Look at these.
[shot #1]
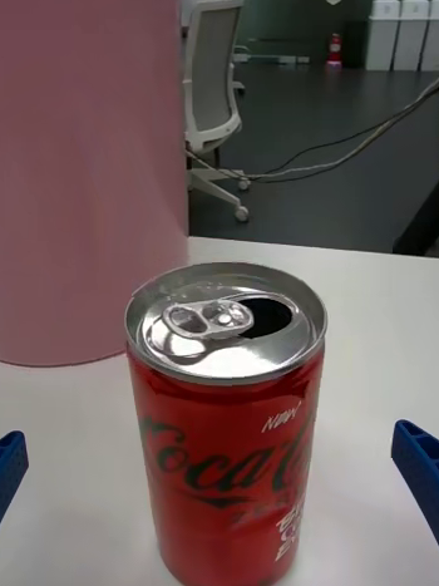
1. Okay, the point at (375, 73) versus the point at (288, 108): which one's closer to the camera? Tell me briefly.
the point at (288, 108)
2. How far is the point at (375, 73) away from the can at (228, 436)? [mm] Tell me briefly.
Roughly 6464 mm in a straight line.
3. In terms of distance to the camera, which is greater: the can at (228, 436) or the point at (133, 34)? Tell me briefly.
The point at (133, 34) lies farther out.
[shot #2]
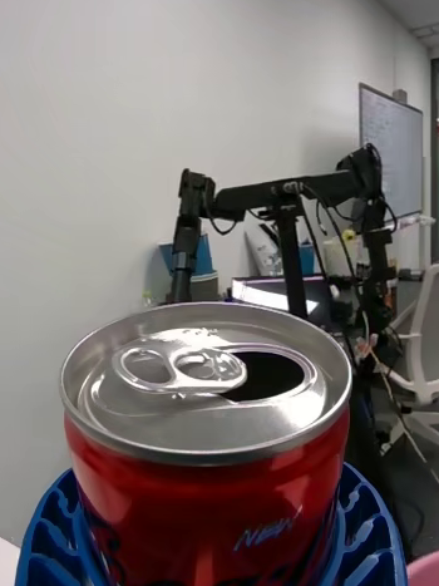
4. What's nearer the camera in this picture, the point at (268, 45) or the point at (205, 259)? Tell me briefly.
The point at (205, 259) is the nearer one.
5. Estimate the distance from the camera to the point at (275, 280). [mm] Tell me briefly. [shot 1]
It's roughly 142 mm from the lens.
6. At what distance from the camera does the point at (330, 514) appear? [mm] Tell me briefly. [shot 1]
I'd say 190 mm.
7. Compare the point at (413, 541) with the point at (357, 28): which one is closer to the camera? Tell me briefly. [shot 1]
That's the point at (413, 541).
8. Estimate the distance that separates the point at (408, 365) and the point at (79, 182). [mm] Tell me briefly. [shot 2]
Straight line: 1482 mm.
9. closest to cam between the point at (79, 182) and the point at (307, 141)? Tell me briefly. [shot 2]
It looks like the point at (79, 182) is nearer.
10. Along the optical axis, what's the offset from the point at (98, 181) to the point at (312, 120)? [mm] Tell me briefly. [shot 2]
Roughly 1463 mm.
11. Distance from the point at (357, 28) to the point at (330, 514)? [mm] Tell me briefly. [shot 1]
Estimated: 6748 mm.
